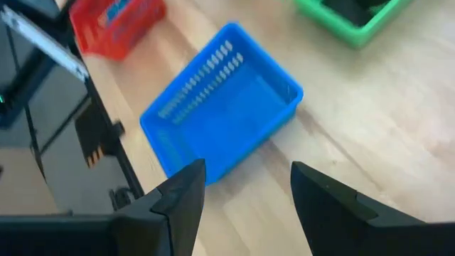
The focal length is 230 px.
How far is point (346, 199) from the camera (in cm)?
6.8
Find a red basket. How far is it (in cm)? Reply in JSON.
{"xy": [106, 40], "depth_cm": 34.1}
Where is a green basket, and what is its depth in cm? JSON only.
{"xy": [356, 35], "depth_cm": 17.6}
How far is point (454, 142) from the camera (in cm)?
18.2
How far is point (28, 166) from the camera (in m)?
1.776
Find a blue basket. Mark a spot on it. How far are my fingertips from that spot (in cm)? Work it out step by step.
Where the fingertips would meet: pixel (250, 168), depth ≈ 10.9 cm
Blue basket: pixel (232, 96), depth ≈ 27.7 cm
Forward = object depth - fingertip depth = 27.7 - 10.9 = 16.8 cm
Right of the fingertips ≈ -0.5 cm
Down from the fingertips ≈ -5.9 cm
Straight-line distance = √(forward² + right² + down²) = √(16.8² + (-0.5)² + (-5.9)²) = 17.8 cm
